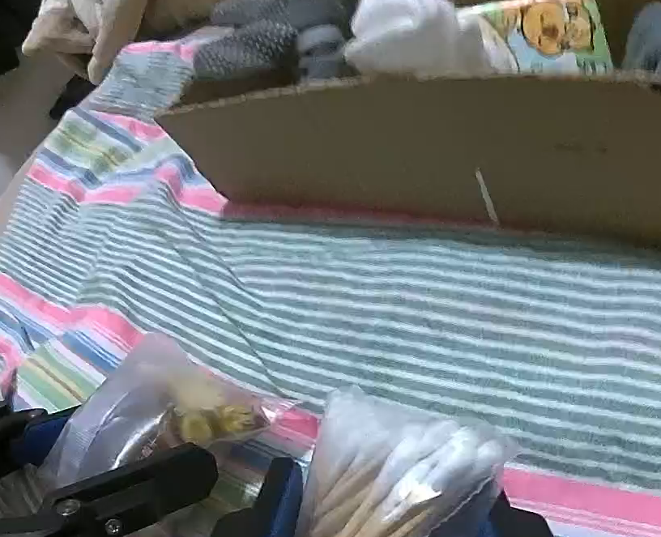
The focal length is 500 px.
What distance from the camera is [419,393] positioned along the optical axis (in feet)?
0.50

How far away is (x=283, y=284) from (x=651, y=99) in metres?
0.15

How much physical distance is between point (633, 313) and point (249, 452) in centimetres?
13.7

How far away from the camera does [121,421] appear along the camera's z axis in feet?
0.47

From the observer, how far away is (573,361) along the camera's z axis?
5.15 inches

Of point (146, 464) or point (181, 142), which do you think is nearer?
point (146, 464)

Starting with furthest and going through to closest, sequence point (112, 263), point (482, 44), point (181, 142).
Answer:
point (112, 263) > point (181, 142) > point (482, 44)

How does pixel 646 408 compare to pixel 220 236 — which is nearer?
pixel 646 408

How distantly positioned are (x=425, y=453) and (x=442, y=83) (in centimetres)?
9.6

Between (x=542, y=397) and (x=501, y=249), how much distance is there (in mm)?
54

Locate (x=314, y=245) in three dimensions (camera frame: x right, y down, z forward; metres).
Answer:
(-0.007, -0.010, 0.206)

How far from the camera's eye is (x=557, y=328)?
138mm

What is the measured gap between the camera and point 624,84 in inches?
3.91

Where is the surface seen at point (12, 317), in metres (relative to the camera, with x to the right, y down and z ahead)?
(-0.237, 0.027, 0.315)

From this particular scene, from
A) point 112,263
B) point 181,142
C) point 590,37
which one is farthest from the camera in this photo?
point 112,263

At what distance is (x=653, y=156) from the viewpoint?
4.39 inches

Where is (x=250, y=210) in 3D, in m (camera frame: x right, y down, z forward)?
(-0.039, -0.029, 0.242)

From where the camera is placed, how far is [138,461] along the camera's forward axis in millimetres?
131

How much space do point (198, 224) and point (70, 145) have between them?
23.2 centimetres

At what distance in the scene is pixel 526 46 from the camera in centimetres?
18.3

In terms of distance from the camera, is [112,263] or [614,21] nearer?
[614,21]

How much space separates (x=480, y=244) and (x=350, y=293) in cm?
5.0

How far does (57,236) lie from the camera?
1.121 ft
